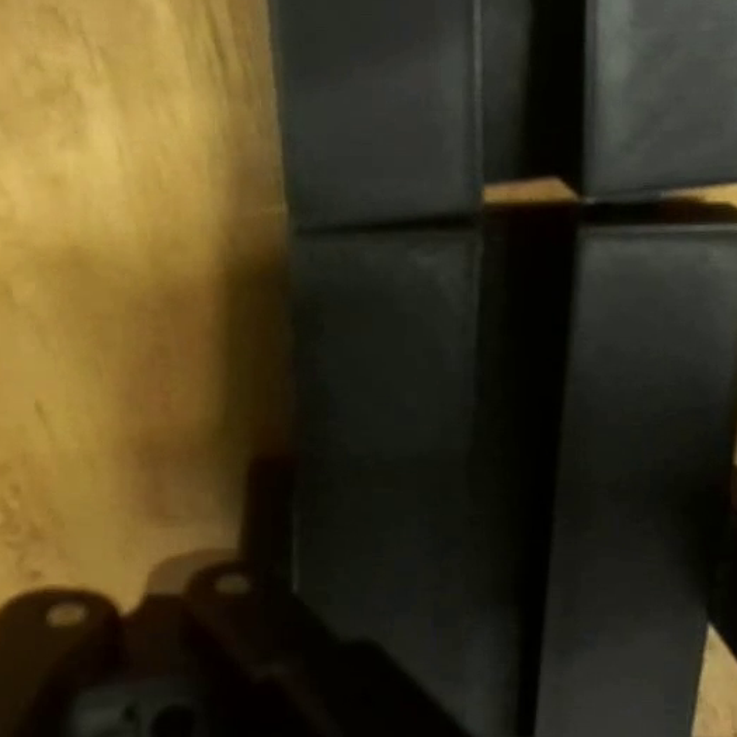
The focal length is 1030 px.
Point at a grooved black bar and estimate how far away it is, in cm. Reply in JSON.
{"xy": [670, 254], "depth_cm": 12.9}
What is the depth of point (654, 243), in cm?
12.8
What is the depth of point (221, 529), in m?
0.170
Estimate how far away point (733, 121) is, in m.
0.123
